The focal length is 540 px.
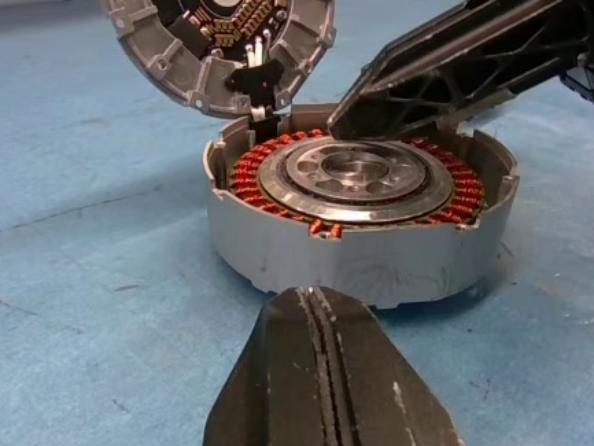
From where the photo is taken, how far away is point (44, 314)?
14.8 cm

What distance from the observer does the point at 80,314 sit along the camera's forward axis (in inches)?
5.86

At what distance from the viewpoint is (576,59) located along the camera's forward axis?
0.144 metres

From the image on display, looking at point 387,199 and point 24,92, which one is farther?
point 24,92

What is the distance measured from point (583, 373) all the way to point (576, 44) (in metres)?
0.082

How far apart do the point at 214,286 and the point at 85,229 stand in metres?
0.058

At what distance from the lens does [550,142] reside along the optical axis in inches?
10.59

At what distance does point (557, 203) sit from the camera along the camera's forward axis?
0.707ft

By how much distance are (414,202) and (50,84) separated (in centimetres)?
27.0

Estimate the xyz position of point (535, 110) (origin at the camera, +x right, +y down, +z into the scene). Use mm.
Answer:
(130, -61, 307)

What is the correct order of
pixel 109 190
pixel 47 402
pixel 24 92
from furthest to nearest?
pixel 24 92 → pixel 109 190 → pixel 47 402

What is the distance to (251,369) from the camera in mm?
73

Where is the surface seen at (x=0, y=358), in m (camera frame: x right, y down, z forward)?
(-0.077, 0.035, 0.133)

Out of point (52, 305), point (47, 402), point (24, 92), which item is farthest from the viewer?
point (24, 92)

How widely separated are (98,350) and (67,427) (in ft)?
0.081

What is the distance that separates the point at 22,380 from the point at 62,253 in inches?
2.26

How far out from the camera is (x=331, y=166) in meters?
0.170

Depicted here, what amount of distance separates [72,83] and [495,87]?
10.79 inches

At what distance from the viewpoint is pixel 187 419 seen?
12.0 centimetres

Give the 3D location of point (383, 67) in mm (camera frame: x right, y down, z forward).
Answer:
(24, -44, 158)

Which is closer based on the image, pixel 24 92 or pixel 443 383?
pixel 443 383

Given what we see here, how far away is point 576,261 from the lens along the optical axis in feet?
0.594

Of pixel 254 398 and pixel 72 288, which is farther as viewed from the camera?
pixel 72 288
